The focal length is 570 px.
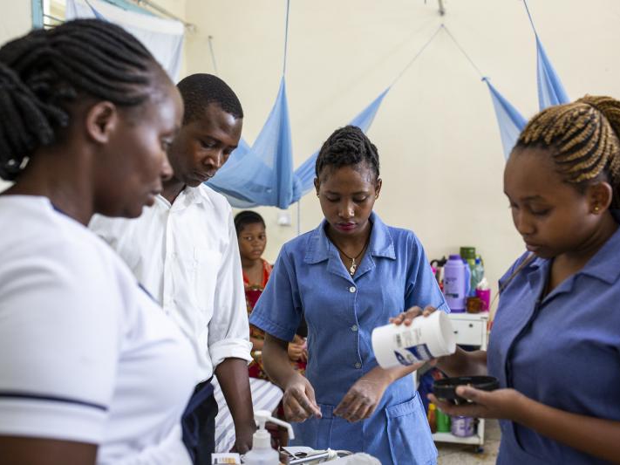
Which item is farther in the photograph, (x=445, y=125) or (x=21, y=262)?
(x=445, y=125)

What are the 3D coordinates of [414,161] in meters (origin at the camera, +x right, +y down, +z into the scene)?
(0.78, -0.53, 4.21)

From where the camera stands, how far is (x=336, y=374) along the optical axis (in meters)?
1.52

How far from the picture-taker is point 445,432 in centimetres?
360

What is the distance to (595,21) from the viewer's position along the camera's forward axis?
12.6ft

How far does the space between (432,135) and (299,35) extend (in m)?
1.31

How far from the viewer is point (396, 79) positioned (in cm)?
422

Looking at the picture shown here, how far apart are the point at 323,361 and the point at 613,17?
3.52 metres

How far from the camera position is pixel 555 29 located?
3.90 meters

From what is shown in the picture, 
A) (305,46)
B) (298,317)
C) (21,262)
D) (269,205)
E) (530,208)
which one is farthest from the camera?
(305,46)

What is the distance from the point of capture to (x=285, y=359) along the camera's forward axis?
1.59m

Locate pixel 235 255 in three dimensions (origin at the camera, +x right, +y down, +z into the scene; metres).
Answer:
(-0.20, 0.06, 1.53)

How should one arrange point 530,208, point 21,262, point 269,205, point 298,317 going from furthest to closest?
point 269,205 → point 298,317 → point 530,208 → point 21,262

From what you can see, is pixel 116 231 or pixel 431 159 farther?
pixel 431 159

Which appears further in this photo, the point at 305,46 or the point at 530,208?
the point at 305,46

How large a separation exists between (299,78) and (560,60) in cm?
189

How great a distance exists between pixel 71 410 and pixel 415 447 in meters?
1.11

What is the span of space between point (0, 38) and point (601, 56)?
3693 mm

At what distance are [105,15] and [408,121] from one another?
2.17 m

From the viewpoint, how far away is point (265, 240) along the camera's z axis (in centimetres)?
391

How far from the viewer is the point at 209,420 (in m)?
1.35

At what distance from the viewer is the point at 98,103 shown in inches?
27.6

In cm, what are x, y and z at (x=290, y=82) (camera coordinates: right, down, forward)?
(-15, -118, 445)
